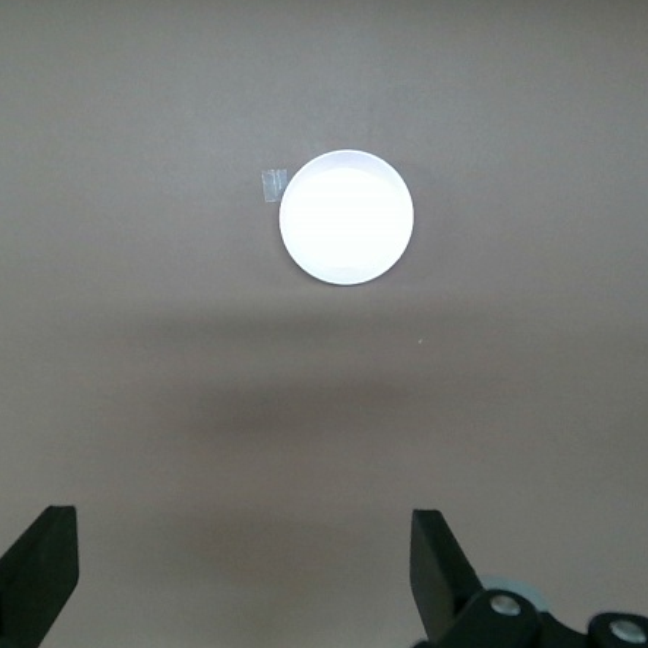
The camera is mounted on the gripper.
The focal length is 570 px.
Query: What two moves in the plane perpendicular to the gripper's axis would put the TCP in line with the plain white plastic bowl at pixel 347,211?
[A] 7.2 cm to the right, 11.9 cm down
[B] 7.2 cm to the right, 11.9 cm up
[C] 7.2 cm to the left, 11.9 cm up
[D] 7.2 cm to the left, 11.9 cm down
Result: [B]
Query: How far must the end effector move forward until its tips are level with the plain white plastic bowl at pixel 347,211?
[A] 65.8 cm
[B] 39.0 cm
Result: [B]
